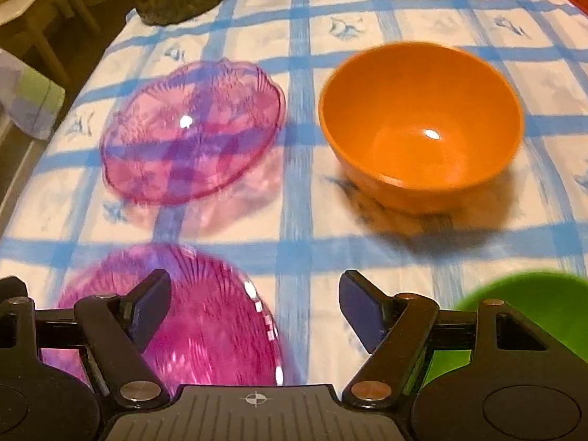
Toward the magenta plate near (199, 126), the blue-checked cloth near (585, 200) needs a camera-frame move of 34.4 centimeters to the left, 7.5 centimeters up and 16.2 centimeters forward.
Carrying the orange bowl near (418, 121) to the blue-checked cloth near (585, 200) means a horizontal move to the right in the frame.
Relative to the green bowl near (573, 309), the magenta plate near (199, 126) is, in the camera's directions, 24.0 centimeters to the left, 13.2 centimeters up and 25.2 centimeters forward.
